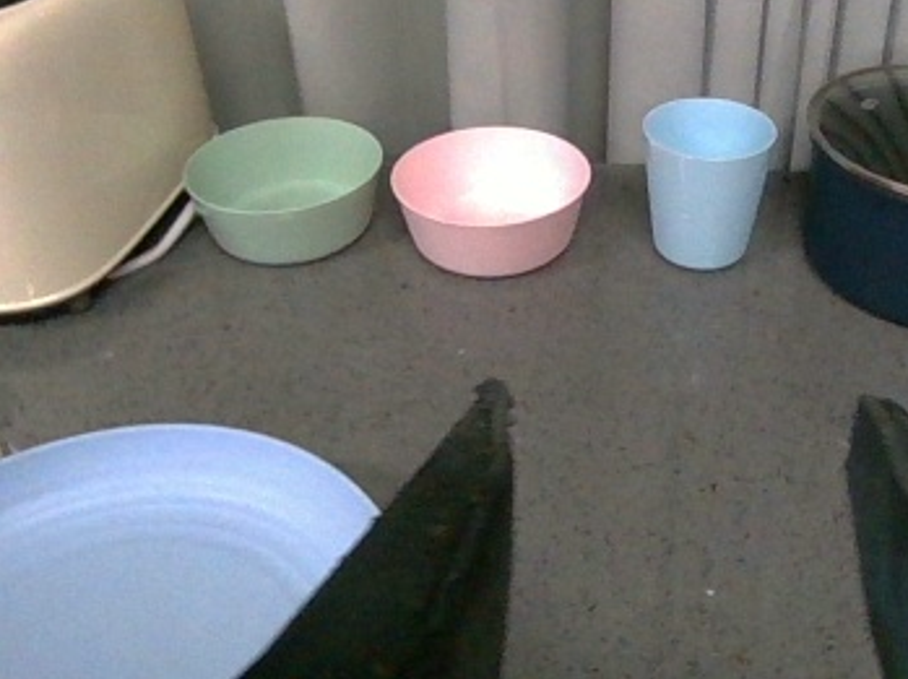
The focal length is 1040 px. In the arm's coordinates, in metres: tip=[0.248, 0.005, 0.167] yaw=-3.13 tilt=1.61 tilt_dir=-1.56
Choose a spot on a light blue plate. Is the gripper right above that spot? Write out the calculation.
Light blue plate: pixel (48, 612)
Spot straight below the gripper: below the picture
Offset right in the picture ≈ -0.216 m
Offset up in the picture ≈ 0.189 m
Picture right, in the arm's axes = (cos(yaw), sin(yaw)) = (cos(-3.13), sin(-3.13)) = (-1.000, -0.012)
Picture up, in the arm's axes = (-sin(yaw), cos(yaw)) = (0.012, -1.000)
Move = offset right * picture right + offset up * picture up = -0.216 * (-1.000, -0.012) + 0.189 * (0.012, -1.000) = (0.218, -0.186) m
New position = tip + move = (0.248, 0.005) + (0.218, -0.186) = (0.466, -0.181) m
Length of the move = sqrt(0.218^2 + (-0.186)^2) = 0.287 m
Lined up (within 0.02 m)? 0.287 >= 0.02, so no
